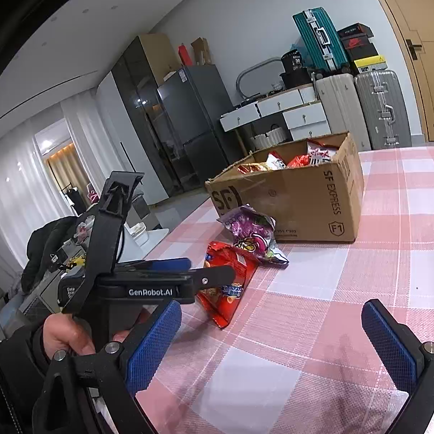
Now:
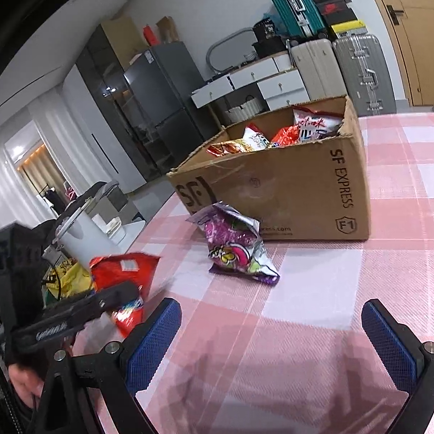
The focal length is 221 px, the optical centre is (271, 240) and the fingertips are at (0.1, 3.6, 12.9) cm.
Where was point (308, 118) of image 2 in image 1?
[317, 149]
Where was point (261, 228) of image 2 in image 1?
[275, 229]
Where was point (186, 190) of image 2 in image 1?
[220, 196]
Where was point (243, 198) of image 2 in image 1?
[263, 204]
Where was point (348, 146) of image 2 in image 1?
[335, 169]
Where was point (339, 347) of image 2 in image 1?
[323, 313]
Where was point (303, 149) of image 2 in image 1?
[306, 170]
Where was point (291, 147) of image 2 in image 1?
[298, 168]
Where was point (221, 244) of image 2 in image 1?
[245, 237]
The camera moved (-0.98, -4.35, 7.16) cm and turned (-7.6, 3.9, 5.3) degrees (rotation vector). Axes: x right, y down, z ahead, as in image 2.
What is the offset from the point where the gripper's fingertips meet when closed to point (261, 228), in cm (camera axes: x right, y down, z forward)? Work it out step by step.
Same point in image 1: (275, 229)
Lens distortion: small
Without the rotation = (275, 229) rotated by (7.6, -3.9, -5.3) degrees = (257, 200)
Parallax in y = 200 − 228 = -28 px
Pixels from centre = 200 − 240 = -40 px
Depth = (focal length × move down − pixels from centre × move ahead) / parallax = (221 × (-4.35) − (-40) × 7.16) / (-28) = (-961.35 − (-286.4)) / (-28) = -674.95 / (-28) = 24.1 cm
Right of the camera = (x − centre x) × depth / focal length = (261 − 271) × 24.1 / 221 = -1.1 cm
Down from the camera = (y − centre y) × depth / focal length = (228 − 240) × 24.1 / 221 = -1.3 cm
Offset = (right, down, depth) − fingertips = (-1.1, -1.3, 24.1) − (0.1, 3.6, 12.9) = (-1.2, -4.9, 11.2) cm
Would closing now pinch that exact spot? no
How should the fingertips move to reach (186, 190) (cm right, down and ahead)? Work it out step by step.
Same point in image 1: (220, 196)
Lens distortion: too large to triangulate
Depth ≈ 24.3 cm
Right of the camera ≈ -10.0 cm
Down from the camera ≈ -5.9 cm
Offset = (right, down, depth) − fingertips = (-10.0, -5.9, 24.3) − (0.1, 3.6, 12.9) = (-10.1, -9.5, 11.4) cm
Would closing now pinch that exact spot? no
